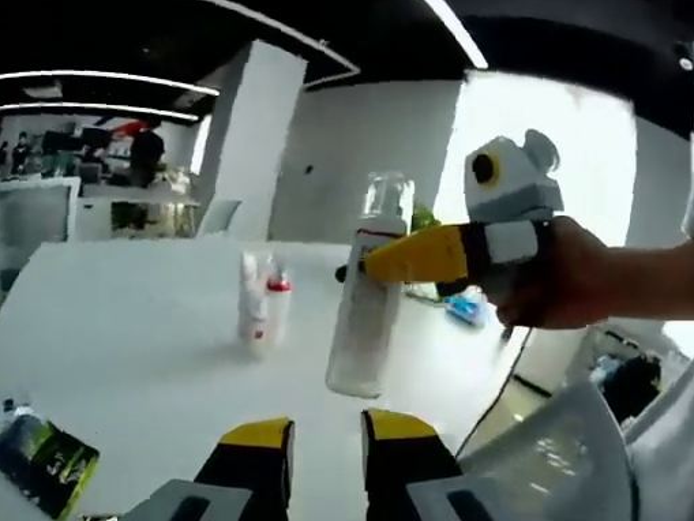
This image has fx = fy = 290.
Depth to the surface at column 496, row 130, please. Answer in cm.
Maybe 221 cm.
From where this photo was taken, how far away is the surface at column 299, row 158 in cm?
The surface at column 299, row 158 sits about 370 cm away.
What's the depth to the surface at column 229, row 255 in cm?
99 cm.
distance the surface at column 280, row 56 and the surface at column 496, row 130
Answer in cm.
It comes to 231 cm.
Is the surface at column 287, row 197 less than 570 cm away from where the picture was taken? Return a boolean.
true
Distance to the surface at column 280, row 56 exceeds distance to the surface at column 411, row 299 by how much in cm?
149 cm, approximately.
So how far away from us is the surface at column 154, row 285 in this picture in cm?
Approximately 61 cm.
